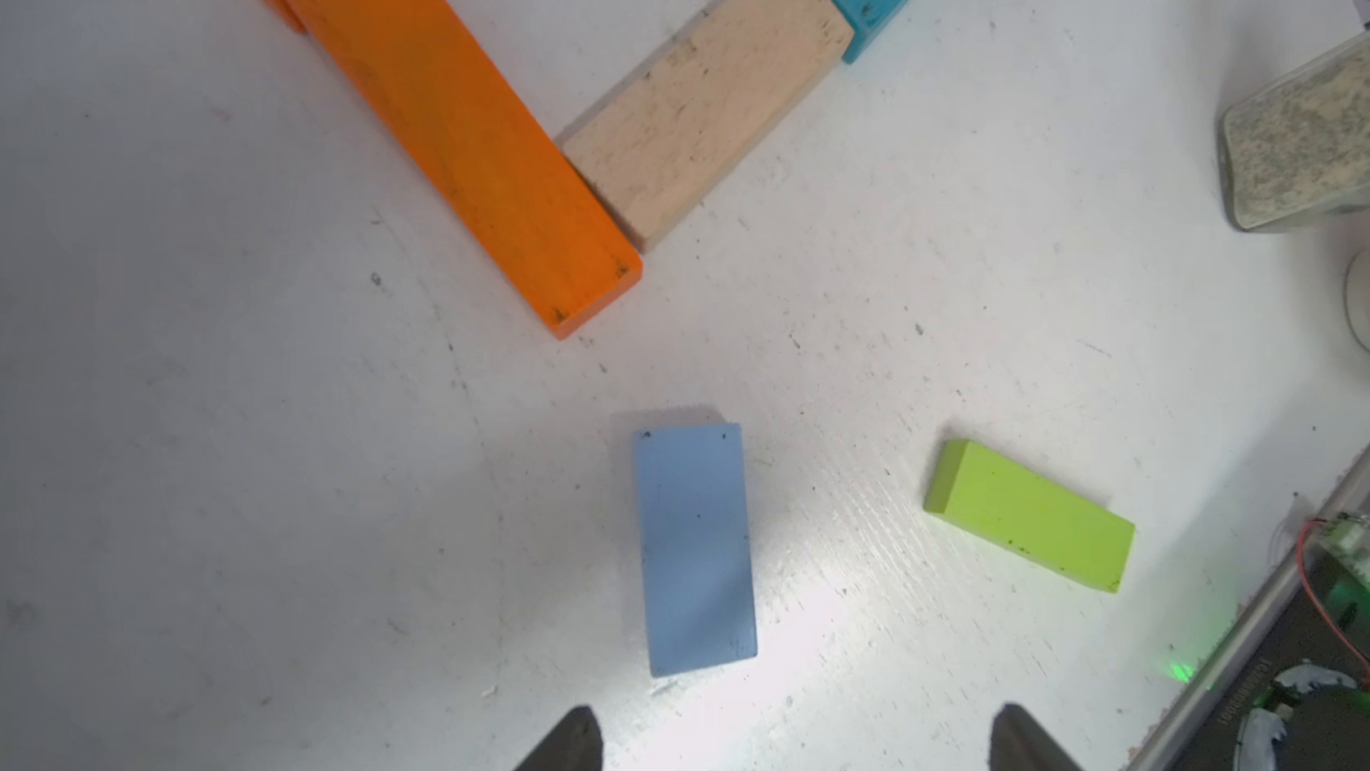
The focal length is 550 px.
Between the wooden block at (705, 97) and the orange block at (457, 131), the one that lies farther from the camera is the wooden block.
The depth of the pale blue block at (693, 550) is 14.7 cm.
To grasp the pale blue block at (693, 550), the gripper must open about 2.9 cm.
